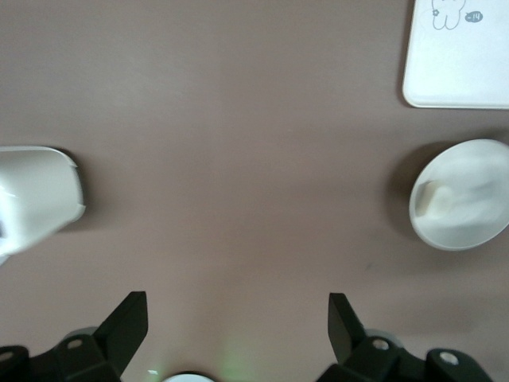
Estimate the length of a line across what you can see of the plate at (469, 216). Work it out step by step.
Actual size ≈ 19.9 cm
Edges: (458, 144), (458, 250)
Size in pixels = 250 - 144 = 106 px
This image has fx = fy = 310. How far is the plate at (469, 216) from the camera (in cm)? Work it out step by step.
Depth = focal length × actual size / size in pixels = 310 × 19.9 / 106 = 58.2 cm
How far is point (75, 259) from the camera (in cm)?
59.4
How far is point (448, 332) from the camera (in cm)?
66.2
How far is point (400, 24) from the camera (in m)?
0.490
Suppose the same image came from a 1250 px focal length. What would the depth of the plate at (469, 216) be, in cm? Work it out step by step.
Depth = focal length × actual size / size in pixels = 1250 × 19.9 / 106 = 234.7 cm
